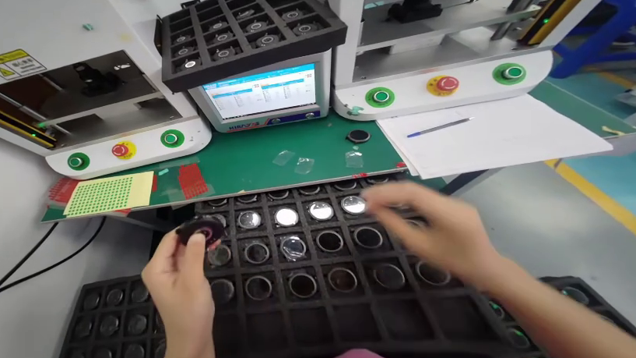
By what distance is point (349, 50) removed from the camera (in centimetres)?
43.8

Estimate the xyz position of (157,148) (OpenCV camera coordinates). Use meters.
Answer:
(-0.373, -0.086, 0.511)

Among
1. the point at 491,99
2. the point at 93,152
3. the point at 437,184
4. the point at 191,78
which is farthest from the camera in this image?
the point at 437,184

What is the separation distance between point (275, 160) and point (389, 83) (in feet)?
1.065

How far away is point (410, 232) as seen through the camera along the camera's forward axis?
10.24 inches

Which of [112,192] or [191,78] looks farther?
[112,192]

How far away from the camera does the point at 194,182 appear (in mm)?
521

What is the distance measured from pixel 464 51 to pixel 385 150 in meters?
0.332

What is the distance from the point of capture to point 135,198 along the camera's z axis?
0.501 meters

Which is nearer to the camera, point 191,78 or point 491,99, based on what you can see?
point 191,78

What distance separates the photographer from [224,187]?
1.688ft

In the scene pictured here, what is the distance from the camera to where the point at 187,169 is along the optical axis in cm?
53.9

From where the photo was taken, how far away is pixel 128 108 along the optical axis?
51.6cm

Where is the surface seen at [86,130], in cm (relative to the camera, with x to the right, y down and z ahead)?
(-59.0, -15.2, 49.7)

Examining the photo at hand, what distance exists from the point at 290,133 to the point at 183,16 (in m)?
0.446

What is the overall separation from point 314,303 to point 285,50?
53.3 cm

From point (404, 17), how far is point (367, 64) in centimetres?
13.2

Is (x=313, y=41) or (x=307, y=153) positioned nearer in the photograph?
(x=313, y=41)

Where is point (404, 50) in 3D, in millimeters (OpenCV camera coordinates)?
(192, -377, 566)

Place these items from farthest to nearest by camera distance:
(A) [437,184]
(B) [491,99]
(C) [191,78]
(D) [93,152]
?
1. (A) [437,184]
2. (B) [491,99]
3. (D) [93,152]
4. (C) [191,78]

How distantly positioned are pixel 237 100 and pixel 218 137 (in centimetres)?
17.4

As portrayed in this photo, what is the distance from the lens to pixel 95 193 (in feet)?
1.652

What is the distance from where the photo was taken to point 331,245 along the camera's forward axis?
503 millimetres
